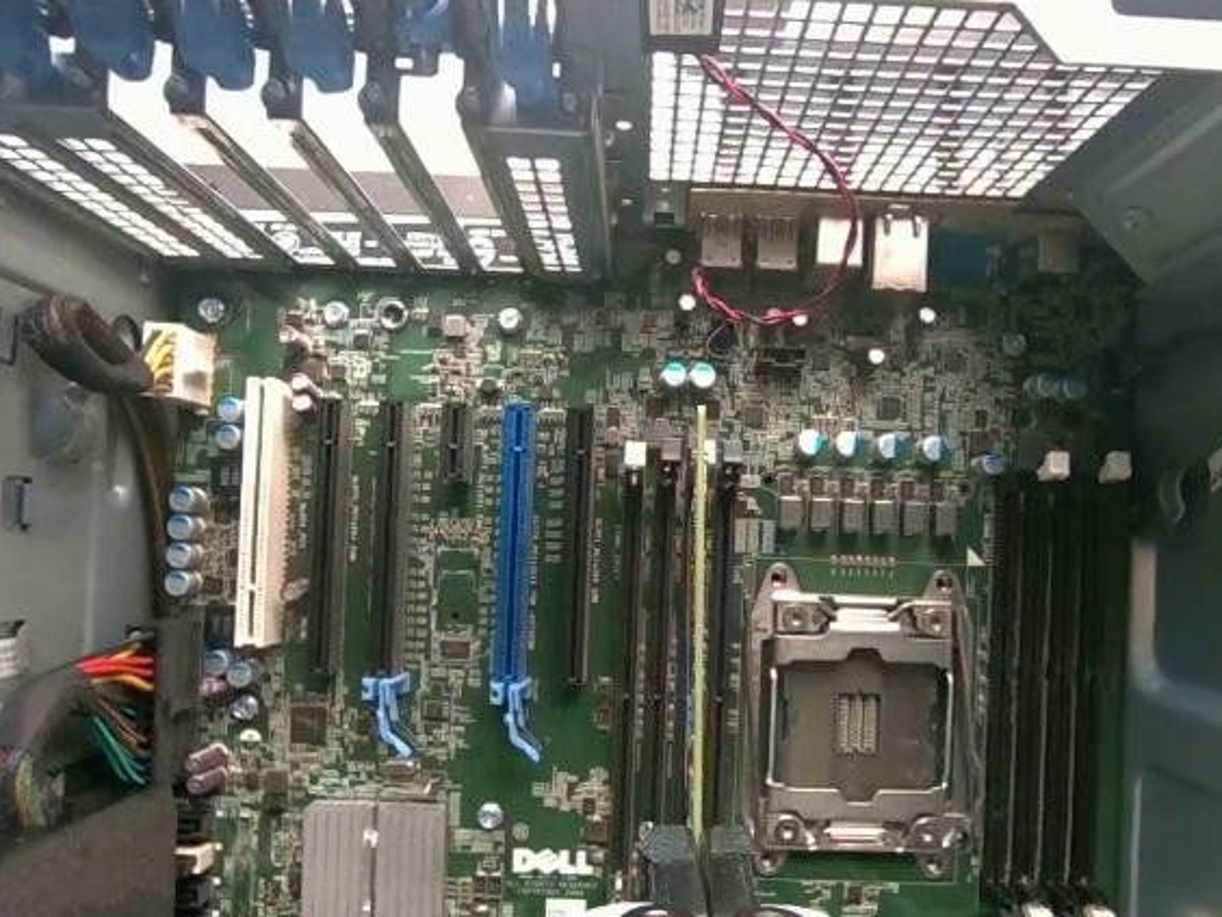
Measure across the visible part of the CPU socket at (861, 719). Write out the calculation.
Physical size ≈ 8.4 cm
Edge pixels: (858, 853), (865, 597)
Apparent size = √((865 − 858)² + (853 − 597)²) = 256 px
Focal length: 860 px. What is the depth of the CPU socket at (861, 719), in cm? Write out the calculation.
Depth = focal length × physical size / apparent size = 860 × 8.4 / 256 = 28.2 cm
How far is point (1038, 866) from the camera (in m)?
0.283
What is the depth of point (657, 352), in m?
0.287
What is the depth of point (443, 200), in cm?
22.1
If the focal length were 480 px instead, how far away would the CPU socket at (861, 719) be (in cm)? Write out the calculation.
Depth = focal length × physical size / apparent size = 480 × 8.4 / 256 = 15.8 cm
